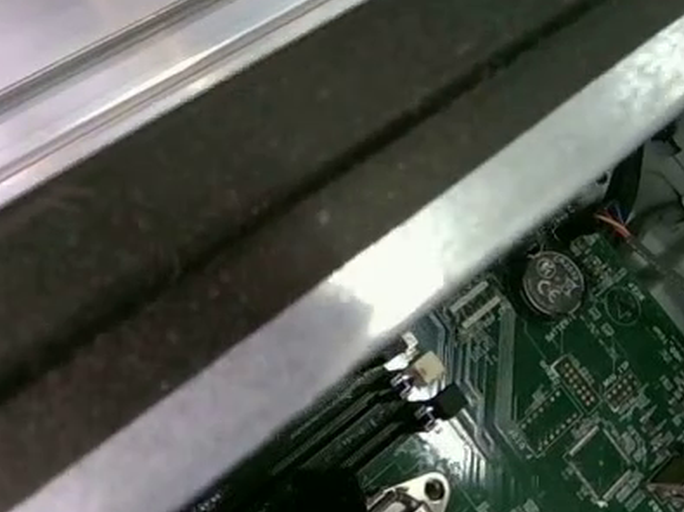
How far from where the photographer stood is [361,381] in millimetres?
190

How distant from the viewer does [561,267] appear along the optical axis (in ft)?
0.700

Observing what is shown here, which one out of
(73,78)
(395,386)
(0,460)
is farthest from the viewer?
(73,78)

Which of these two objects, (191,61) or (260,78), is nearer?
(260,78)

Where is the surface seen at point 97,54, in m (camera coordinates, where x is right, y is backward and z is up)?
(-0.081, -0.217, 0.067)

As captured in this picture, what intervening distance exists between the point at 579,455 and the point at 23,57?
0.685ft

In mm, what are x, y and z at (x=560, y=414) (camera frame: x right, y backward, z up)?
(63, -208, -46)

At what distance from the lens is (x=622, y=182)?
249 mm

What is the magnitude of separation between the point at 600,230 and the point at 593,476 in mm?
75

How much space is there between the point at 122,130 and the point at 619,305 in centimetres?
16.6

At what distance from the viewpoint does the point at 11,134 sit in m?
0.203

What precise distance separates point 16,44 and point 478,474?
19.3cm

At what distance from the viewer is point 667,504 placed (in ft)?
0.688

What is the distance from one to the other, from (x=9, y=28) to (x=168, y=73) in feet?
0.175

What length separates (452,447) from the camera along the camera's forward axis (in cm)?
19.6

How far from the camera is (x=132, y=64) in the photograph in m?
0.220

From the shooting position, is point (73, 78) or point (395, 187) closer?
point (395, 187)

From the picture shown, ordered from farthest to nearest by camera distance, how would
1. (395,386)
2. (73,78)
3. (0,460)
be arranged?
(73,78) > (395,386) > (0,460)

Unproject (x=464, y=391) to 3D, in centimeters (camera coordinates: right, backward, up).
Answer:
(3.4, -20.1, -3.8)

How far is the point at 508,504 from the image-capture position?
0.643 ft

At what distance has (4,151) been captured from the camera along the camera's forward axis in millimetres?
201

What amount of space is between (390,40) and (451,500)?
17.0 cm

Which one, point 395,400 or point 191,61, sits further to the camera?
point 191,61
